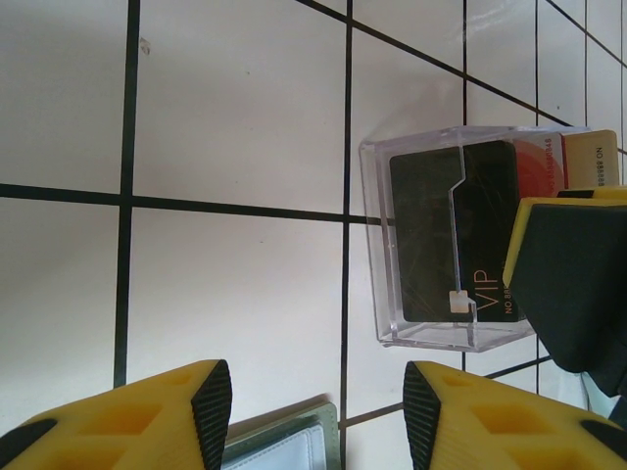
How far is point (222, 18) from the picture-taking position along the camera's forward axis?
0.155 metres

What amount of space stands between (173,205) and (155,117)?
32 mm

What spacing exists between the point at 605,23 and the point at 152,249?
50.4 centimetres

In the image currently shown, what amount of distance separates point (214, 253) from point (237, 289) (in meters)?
0.018

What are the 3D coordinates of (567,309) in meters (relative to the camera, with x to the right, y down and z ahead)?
(0.079, 0.022, 0.118)

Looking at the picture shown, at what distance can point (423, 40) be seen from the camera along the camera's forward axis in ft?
0.749

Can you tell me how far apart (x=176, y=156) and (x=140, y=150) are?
13 millimetres

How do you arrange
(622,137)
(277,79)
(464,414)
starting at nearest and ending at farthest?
(464,414), (277,79), (622,137)

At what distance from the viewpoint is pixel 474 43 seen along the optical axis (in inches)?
10.21

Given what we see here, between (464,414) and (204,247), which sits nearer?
(464,414)

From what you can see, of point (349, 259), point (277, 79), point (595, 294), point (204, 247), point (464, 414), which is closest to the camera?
point (464, 414)

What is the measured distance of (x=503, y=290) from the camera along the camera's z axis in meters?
0.166

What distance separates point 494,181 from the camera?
16.7 cm

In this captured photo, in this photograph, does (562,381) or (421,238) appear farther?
(562,381)

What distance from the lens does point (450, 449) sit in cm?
6.4

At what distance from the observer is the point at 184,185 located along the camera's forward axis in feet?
0.477

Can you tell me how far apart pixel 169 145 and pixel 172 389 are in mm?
96

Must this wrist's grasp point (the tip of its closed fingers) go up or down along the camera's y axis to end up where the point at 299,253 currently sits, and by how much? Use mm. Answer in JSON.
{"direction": "up", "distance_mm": 27}

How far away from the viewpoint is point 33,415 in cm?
11.7

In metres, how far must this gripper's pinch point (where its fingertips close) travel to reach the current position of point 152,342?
0.073

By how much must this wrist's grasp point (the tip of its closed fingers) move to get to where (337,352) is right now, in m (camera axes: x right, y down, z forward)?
(0.011, 0.021, 0.092)

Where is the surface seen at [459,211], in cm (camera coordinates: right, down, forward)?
(6.6, -1.1, 17.2)

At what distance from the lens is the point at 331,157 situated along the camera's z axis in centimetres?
18.6

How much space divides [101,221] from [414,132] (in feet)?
0.554

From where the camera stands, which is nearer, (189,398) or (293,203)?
(189,398)

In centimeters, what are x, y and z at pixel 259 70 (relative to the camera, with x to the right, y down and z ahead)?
(-2.2, -7.1, 16.4)

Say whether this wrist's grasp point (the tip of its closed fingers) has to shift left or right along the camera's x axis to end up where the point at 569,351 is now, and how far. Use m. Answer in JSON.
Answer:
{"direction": "right", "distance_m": 0.079}
